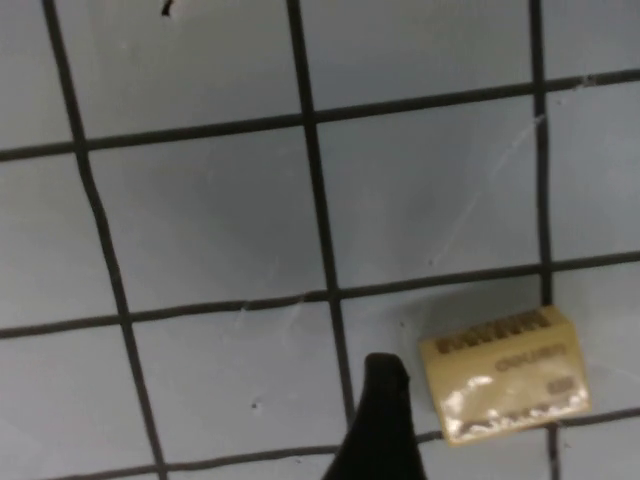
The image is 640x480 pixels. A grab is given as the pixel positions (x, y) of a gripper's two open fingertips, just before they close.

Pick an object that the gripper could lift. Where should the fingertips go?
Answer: [[474, 285], [521, 451]]

